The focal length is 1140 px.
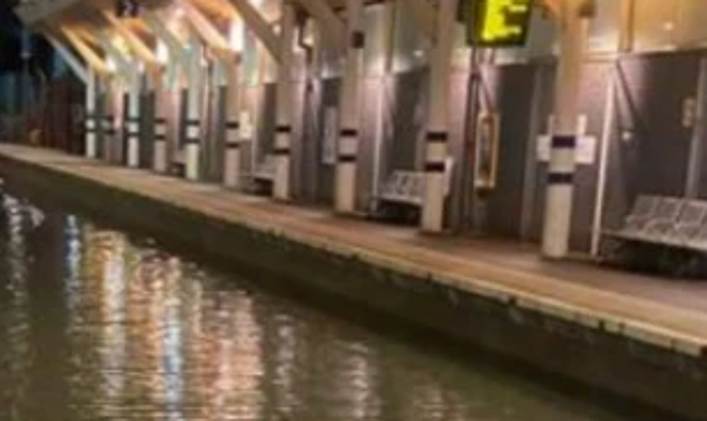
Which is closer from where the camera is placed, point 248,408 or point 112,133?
point 248,408

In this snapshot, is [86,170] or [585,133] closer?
[585,133]

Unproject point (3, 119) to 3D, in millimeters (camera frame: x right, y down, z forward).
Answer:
(-12817, -3376, 40815)

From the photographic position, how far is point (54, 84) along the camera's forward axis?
1433 inches

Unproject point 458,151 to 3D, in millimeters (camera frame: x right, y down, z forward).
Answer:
(1203, -677, 13460)

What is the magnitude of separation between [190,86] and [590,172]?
12815 mm

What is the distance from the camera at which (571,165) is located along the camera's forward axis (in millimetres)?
10618

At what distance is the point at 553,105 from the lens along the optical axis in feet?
38.8

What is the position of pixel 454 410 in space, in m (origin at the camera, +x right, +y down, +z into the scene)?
(0.61, 1.22, 7.01)

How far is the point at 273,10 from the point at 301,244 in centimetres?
828

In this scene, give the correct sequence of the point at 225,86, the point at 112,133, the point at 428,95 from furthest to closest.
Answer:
1. the point at 112,133
2. the point at 225,86
3. the point at 428,95

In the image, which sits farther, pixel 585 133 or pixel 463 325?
pixel 585 133

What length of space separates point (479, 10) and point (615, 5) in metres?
1.27

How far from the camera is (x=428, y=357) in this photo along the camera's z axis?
855 centimetres

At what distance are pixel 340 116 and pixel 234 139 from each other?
457 centimetres

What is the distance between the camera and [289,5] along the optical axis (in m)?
17.3

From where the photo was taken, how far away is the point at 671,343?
6.80 meters

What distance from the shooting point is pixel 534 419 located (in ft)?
22.6

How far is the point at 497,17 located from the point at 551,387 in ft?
15.4

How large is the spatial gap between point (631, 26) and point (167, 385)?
6.11 meters

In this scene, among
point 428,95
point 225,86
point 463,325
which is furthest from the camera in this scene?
point 225,86

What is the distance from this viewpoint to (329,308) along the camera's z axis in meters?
10.5

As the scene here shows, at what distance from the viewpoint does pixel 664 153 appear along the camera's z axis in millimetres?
10333
